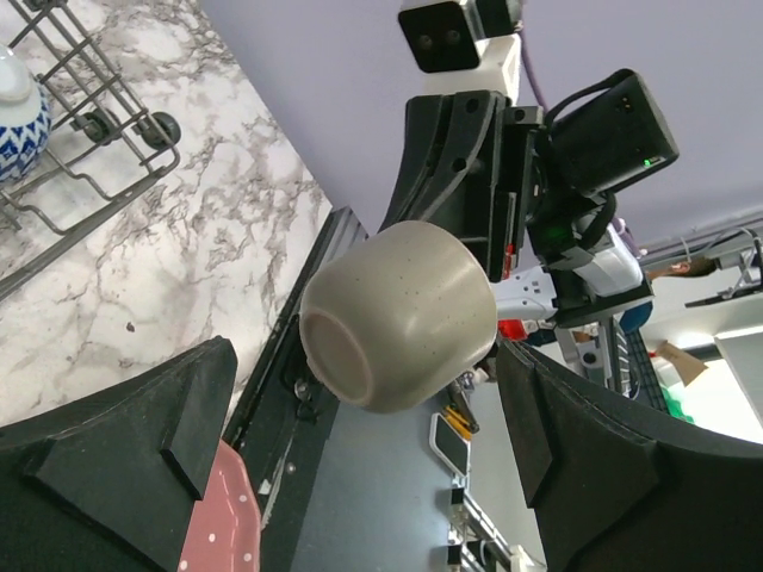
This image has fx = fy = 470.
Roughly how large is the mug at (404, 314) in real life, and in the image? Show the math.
Actual size: about 7.4 cm
Endpoints: (311, 370), (482, 268)
Apparent size = sqrt((482 - 311)^2 + (370 - 268)^2) = 199 px
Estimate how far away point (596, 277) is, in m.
0.51
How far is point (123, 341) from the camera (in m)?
0.41
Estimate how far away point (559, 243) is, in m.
0.36
